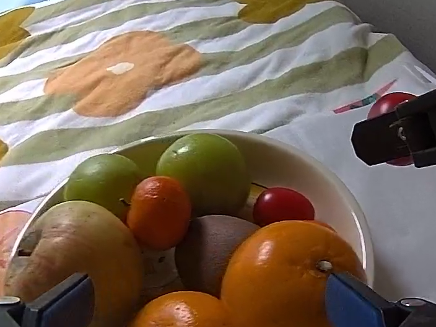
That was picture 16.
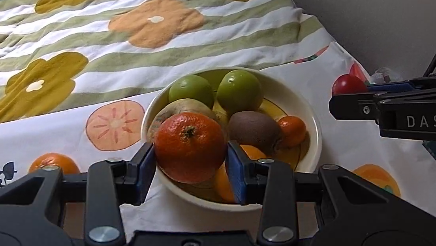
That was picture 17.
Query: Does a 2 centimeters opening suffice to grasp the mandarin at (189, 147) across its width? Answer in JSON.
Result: {"estimate": false}
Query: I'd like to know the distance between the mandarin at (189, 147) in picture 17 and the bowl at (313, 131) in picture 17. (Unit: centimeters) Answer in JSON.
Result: {"estimate_cm": 22.6}
